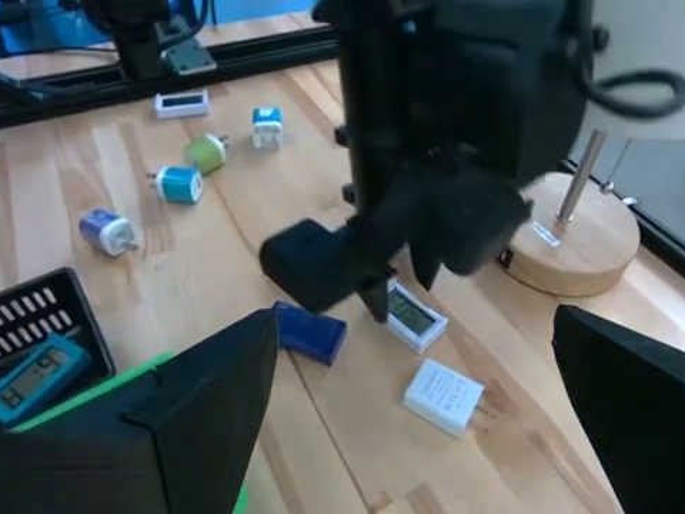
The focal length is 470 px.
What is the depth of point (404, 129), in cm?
24.7
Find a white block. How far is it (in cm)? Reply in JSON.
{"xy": [444, 393], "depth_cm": 32.5}
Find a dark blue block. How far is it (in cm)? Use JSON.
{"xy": [310, 333], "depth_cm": 35.9}
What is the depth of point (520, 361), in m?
0.371
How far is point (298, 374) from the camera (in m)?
0.353
